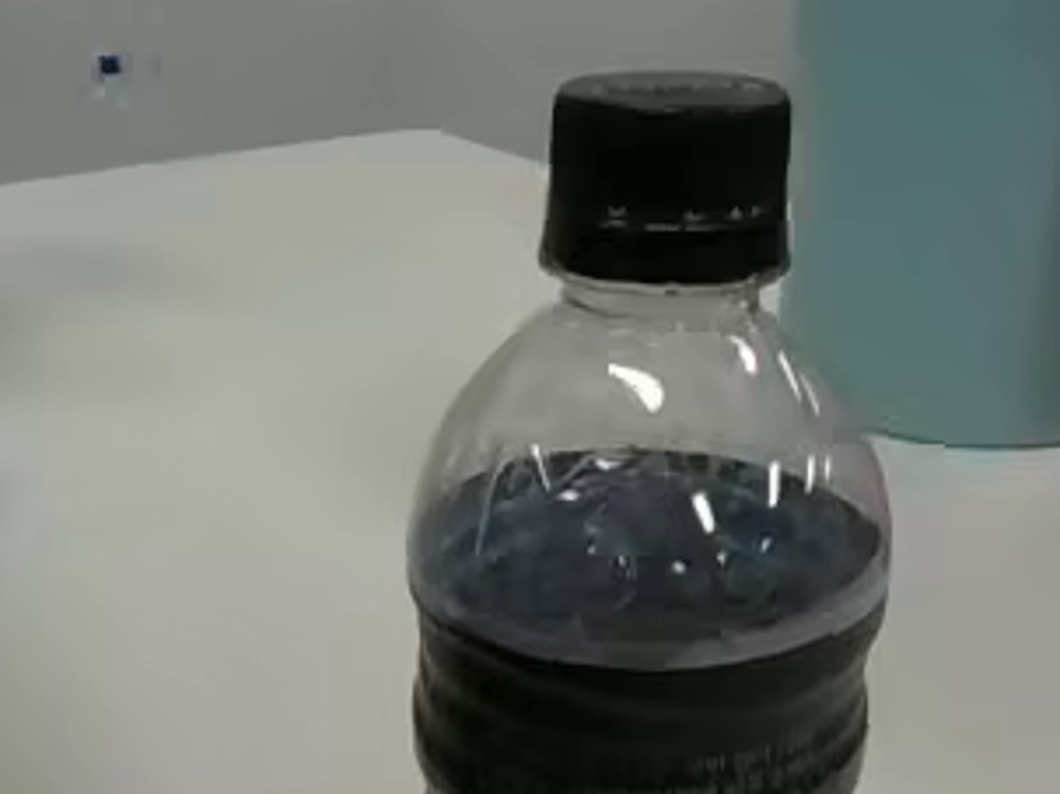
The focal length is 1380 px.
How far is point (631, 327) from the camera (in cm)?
17.5
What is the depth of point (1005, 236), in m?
0.489
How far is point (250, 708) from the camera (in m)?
0.376
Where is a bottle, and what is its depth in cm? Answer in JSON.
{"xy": [655, 697], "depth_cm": 17.3}
